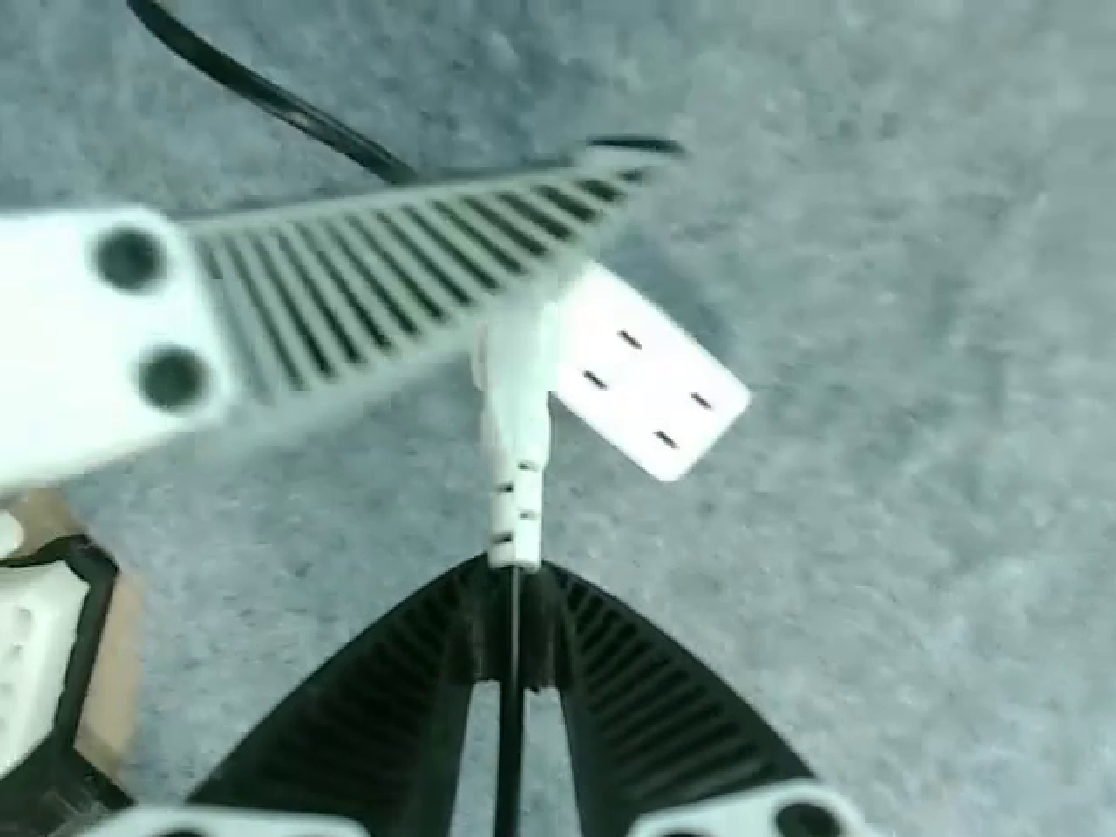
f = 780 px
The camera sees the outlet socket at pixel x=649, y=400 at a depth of 17 cm.
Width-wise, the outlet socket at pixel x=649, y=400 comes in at 3 cm.
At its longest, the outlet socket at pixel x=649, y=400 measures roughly 4 cm.
